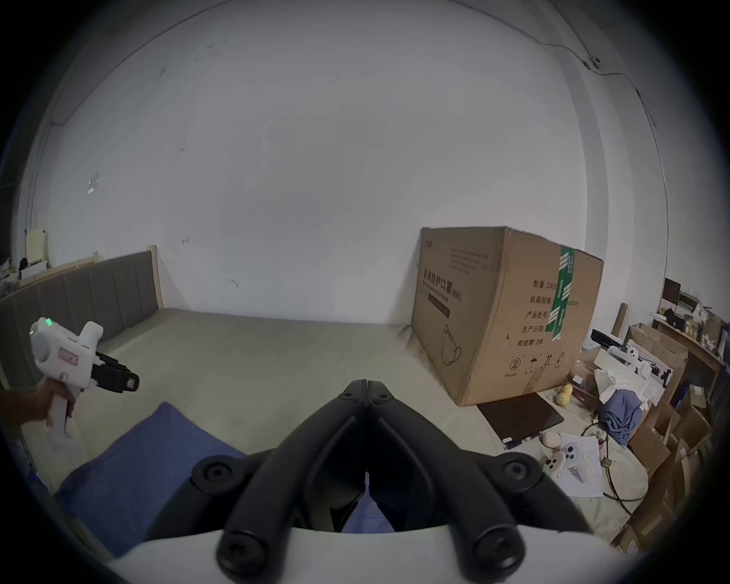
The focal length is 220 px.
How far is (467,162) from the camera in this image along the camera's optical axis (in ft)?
2.966

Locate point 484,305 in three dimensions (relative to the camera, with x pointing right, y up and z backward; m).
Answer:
(0.295, -0.033, -0.480)

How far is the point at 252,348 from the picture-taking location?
0.724m

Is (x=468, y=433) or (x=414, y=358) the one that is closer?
(x=468, y=433)

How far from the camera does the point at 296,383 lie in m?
0.579

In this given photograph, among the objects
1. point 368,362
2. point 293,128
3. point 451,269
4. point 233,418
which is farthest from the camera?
point 293,128

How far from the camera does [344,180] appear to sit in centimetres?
91.0

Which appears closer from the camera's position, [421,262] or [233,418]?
[233,418]

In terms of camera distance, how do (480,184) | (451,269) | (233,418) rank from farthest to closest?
(480,184), (451,269), (233,418)

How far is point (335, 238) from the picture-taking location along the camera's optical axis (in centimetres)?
97.9

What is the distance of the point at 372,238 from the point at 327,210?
0.803 feet

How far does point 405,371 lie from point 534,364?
426 millimetres

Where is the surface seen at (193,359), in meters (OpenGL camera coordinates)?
(-0.600, -0.236, -0.579)

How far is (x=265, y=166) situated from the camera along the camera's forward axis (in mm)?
856

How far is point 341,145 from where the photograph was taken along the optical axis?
2.819 ft

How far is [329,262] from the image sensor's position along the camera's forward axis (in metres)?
1.007

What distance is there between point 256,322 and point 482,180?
1357mm

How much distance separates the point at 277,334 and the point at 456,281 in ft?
2.390

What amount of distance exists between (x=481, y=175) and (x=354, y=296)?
93.0 centimetres

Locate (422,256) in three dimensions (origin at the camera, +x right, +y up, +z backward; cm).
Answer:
(27.4, 17.1, -98.2)

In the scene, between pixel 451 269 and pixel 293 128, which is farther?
pixel 293 128

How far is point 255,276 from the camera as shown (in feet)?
3.260

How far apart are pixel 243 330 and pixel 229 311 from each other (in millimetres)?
265
